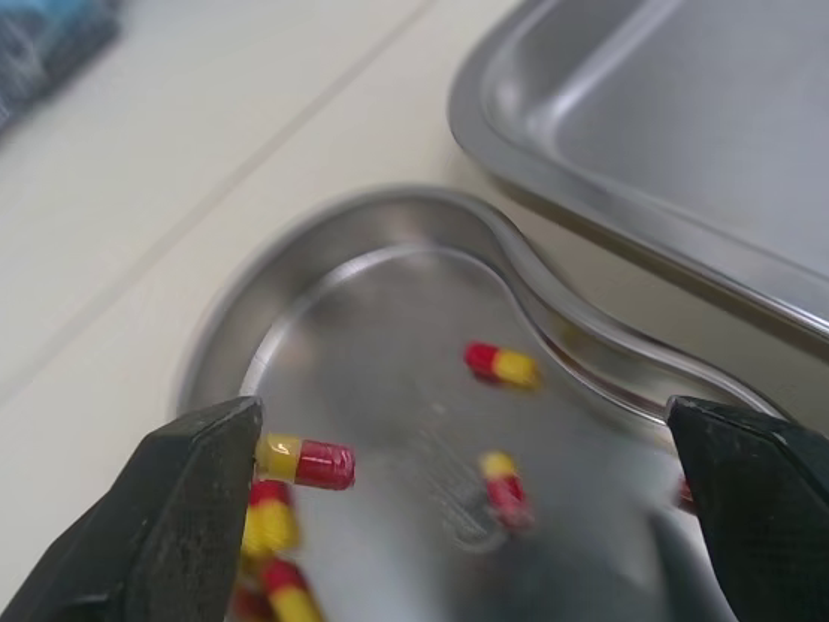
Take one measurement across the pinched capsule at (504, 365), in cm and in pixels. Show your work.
Actual size ≈ 2.0 cm
Edges: (465, 356), (538, 374)
Apparent size = √((538 - 465)² + (374 - 356)²) = 75 px
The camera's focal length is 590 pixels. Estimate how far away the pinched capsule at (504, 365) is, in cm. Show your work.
Distance from the camera = focal length × actual size / apparent size = 590 × 2.0 / 75 = 15.7 cm
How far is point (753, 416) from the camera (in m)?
0.083
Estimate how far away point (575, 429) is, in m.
0.138
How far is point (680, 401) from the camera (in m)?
0.096
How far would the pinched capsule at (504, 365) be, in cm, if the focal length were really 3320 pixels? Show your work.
Distance from the camera = focal length × actual size / apparent size = 3320 × 2.0 / 75 = 88.5 cm
